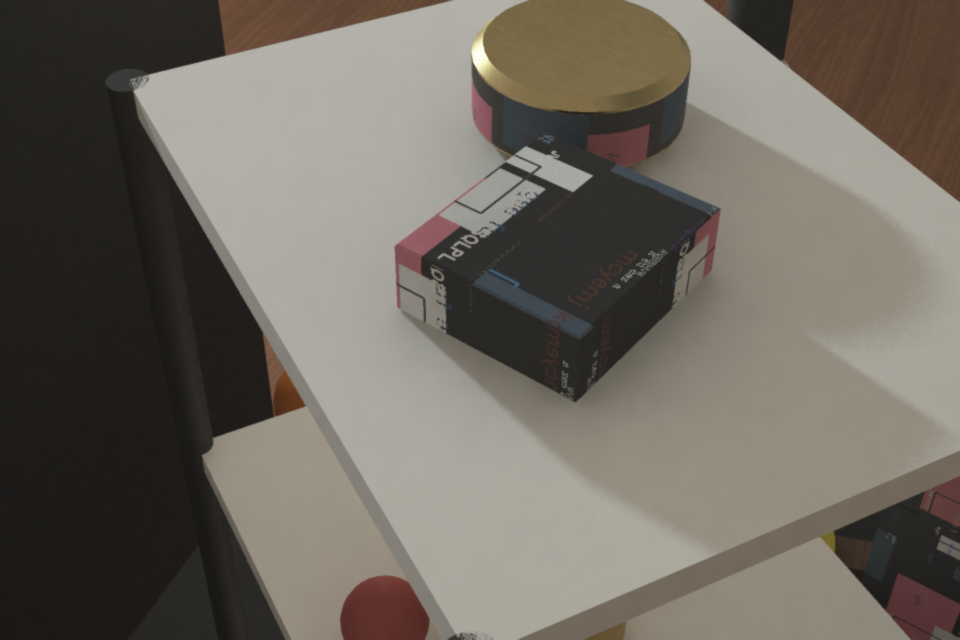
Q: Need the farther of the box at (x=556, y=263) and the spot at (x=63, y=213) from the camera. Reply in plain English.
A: In this photo, of the box at (x=556, y=263) and the spot at (x=63, y=213), the more distant one is the spot at (x=63, y=213).
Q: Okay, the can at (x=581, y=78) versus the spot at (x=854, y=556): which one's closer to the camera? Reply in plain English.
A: Of the can at (x=581, y=78) and the spot at (x=854, y=556), nearest the camera position is the can at (x=581, y=78).
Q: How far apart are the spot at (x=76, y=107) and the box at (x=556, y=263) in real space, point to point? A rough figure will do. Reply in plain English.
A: The estimated distance from the box at (x=556, y=263) to the spot at (x=76, y=107) is 83 cm.
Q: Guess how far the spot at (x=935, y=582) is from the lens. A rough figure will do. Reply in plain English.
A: The spot at (x=935, y=582) appears at a camera distance of 81 cm.
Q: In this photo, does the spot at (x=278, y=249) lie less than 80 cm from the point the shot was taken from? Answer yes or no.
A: yes
